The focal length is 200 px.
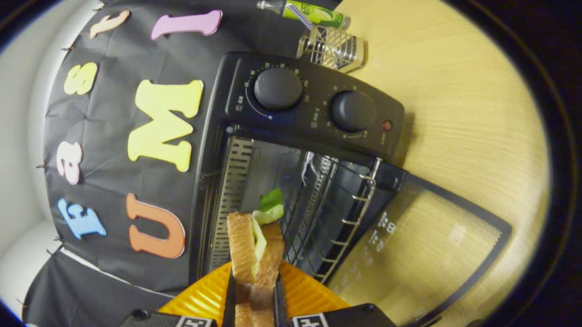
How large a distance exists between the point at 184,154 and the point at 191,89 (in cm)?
24.2

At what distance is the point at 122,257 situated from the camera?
0.595 meters

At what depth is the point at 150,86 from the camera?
1.752 feet

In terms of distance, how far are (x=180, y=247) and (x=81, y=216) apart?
0.607m

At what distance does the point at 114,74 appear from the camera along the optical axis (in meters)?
0.495

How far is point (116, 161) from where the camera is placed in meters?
0.558

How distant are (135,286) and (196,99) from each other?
41.67 inches

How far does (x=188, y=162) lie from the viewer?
0.587 meters

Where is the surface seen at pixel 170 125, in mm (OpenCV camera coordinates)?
(-377, -154, 564)

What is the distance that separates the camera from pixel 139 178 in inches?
22.79

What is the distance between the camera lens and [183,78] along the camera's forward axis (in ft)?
1.760

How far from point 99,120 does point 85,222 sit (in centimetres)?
58.7

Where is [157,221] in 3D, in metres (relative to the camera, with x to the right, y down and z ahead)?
(-0.486, 0.236, 0.598)

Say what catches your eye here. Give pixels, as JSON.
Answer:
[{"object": "sandwich", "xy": [255, 251]}, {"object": "open oven", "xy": [298, 161]}]

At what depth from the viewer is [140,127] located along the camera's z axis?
0.557 metres
